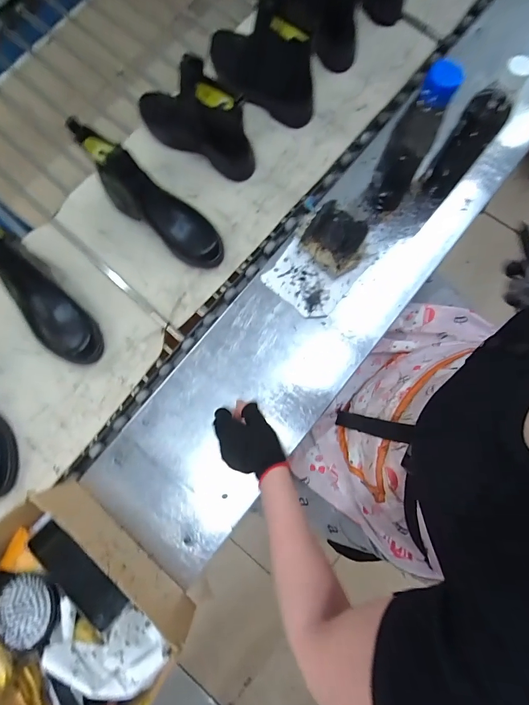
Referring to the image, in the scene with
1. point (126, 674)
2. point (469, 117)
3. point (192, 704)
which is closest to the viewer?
point (126, 674)

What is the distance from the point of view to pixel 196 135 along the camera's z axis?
0.595 m

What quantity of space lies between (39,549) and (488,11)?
3.943ft

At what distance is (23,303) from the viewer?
1.749ft

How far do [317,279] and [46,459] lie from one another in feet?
1.769

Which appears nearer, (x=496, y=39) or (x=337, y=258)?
(x=337, y=258)

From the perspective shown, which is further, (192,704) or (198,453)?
(192,704)

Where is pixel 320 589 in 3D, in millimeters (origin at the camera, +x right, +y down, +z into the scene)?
(52, 220, 325)

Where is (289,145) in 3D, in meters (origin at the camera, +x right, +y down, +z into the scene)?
(0.048, -0.392, 0.661)

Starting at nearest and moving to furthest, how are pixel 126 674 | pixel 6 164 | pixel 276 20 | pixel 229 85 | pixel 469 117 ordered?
pixel 126 674, pixel 469 117, pixel 276 20, pixel 229 85, pixel 6 164

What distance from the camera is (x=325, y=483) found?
520mm

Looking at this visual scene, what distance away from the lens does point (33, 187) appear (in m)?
0.745

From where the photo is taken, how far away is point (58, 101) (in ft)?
2.354

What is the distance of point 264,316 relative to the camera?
0.582 meters

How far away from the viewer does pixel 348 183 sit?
2.047 ft

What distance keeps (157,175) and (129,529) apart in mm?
611

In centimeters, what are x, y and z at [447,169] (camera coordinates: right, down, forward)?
(29.4, -29.5, 56.2)

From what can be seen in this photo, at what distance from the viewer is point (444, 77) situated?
0.402 metres

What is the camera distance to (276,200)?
2.145 feet

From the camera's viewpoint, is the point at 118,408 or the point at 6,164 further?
the point at 6,164

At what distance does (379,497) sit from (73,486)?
436 millimetres

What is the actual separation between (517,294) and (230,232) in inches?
18.76

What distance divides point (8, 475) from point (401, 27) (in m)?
1.110
